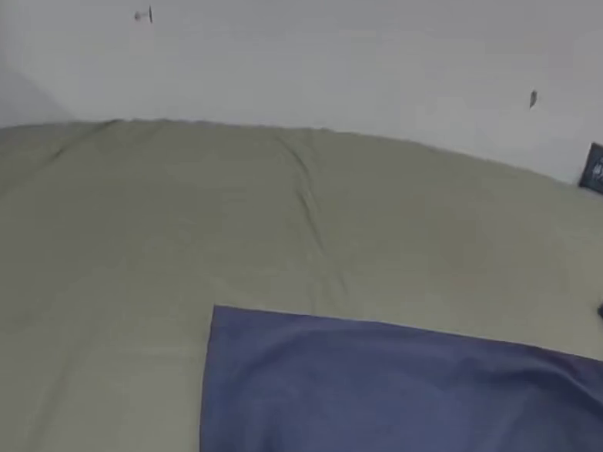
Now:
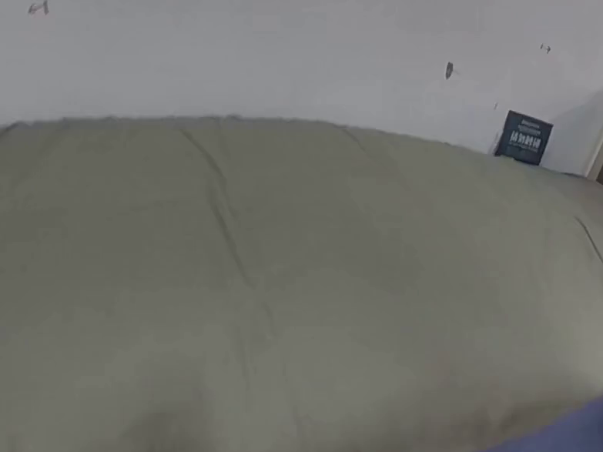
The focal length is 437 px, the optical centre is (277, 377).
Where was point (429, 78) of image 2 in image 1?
[512, 104]
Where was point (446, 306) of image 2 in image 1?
[518, 302]
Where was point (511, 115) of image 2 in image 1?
[594, 148]
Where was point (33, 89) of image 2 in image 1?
[132, 90]
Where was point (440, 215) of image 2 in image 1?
[518, 226]
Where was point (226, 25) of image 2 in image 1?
[318, 41]
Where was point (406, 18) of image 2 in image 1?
[491, 43]
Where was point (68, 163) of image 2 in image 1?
[160, 151]
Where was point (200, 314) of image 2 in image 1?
[271, 279]
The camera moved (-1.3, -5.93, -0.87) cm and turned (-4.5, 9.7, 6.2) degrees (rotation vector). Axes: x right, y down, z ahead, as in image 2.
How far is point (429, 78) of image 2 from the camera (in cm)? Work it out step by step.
Same point in image 1: (512, 104)
Lens distortion: too large to triangulate
Depth ≈ 90.2 cm
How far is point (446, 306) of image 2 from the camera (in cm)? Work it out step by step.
Same point in image 1: (518, 302)
Lens distortion: too large to triangulate
Depth ≈ 45.5 cm
